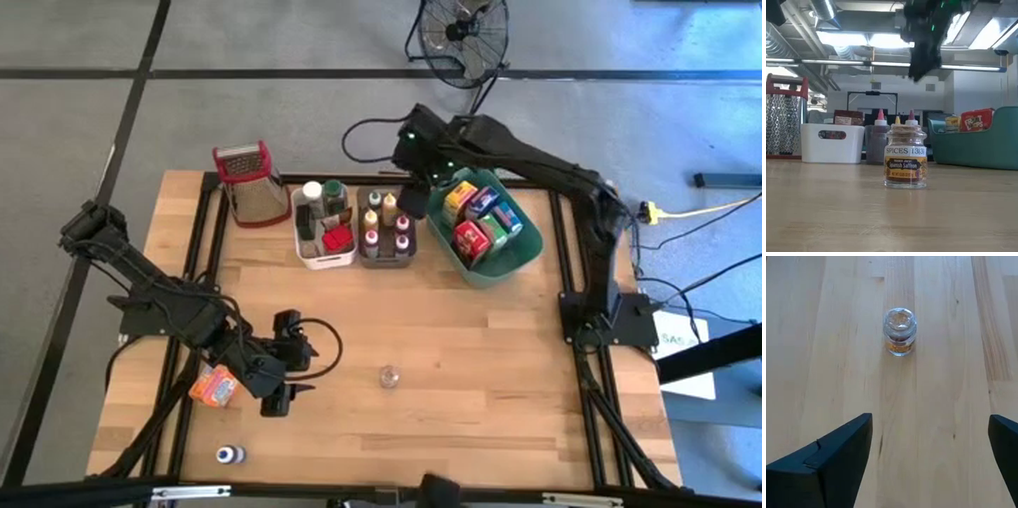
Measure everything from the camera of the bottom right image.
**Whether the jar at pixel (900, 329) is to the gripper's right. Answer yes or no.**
No.

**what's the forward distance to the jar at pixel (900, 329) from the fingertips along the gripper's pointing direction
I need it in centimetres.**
17.0

